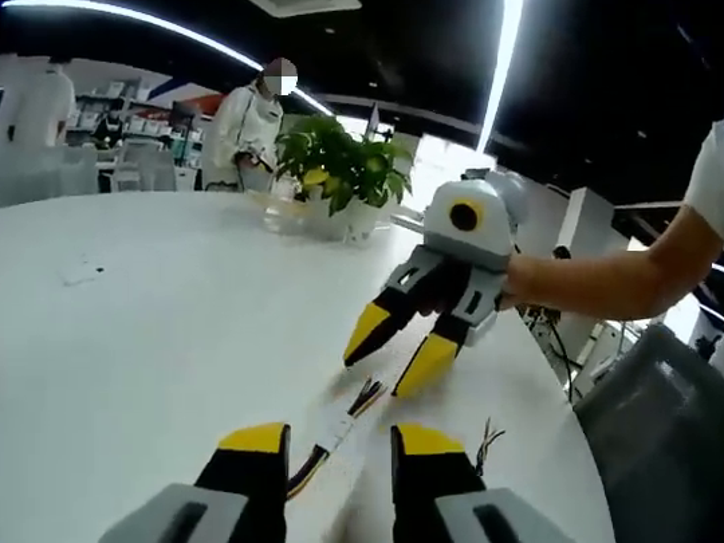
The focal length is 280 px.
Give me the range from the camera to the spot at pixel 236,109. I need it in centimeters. 117.5 centimeters
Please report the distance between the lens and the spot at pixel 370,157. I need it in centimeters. 65.3 centimeters
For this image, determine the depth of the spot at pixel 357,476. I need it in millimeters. 131 millimeters
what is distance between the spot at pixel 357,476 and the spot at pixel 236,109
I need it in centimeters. 155.0 centimeters
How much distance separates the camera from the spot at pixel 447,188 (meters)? 0.213 meters
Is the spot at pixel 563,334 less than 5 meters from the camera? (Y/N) Y
